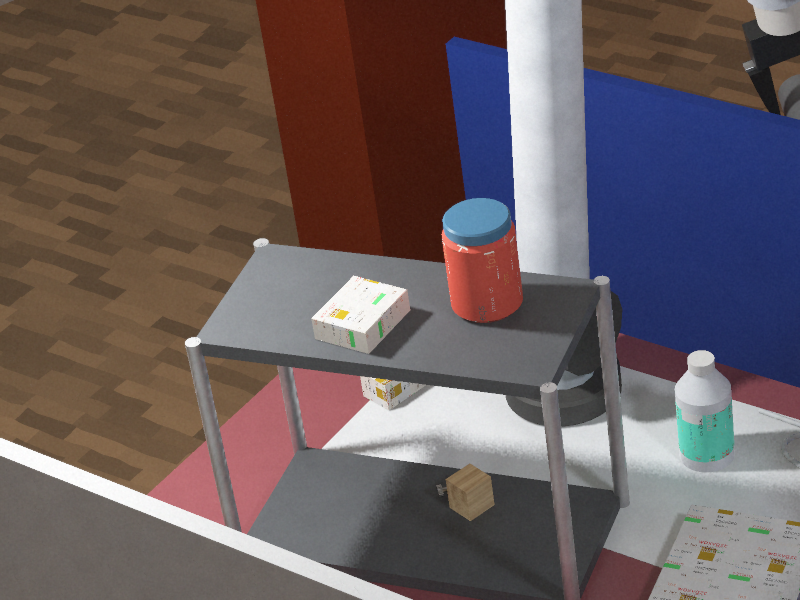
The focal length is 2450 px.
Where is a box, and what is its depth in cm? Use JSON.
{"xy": [361, 314], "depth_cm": 254.4}
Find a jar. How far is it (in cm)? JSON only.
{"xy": [482, 260], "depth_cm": 249.9}
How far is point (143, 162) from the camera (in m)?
4.776
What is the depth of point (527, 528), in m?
2.727
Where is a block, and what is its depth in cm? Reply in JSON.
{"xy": [470, 492], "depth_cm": 273.0}
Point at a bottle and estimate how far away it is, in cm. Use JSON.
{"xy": [704, 415], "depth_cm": 274.5}
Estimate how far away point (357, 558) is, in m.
2.722
